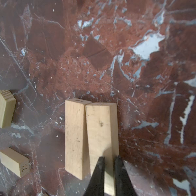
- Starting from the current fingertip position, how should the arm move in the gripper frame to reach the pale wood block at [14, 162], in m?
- 0.158 m to the left, 0.087 m down, 0.062 m forward
